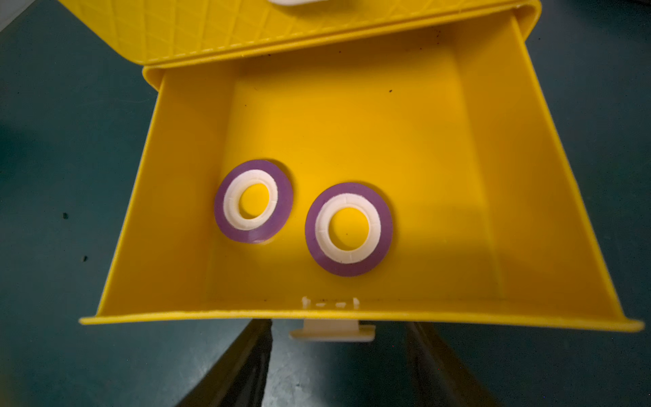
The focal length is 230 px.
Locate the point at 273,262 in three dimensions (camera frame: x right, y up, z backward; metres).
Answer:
(-0.036, -0.037, -0.146)

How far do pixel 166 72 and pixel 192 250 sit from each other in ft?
0.317

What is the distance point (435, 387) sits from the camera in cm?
6.9

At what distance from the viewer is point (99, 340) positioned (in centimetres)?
15.2

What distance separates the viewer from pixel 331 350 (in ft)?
0.430

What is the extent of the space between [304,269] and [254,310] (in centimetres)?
5.6

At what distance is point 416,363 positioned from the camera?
8.3cm

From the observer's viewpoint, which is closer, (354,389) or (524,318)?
(524,318)

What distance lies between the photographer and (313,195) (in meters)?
0.154

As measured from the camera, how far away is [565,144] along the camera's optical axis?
5.97 inches

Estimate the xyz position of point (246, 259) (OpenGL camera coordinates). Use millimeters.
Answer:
(-54, -36, -150)

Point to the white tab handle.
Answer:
(331, 333)

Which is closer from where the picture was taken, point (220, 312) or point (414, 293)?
point (220, 312)

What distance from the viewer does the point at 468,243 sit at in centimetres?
13.2

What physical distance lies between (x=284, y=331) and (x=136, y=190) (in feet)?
0.349

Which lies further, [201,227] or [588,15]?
[588,15]

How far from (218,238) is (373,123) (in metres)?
0.131

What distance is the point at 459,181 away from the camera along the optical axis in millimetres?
143
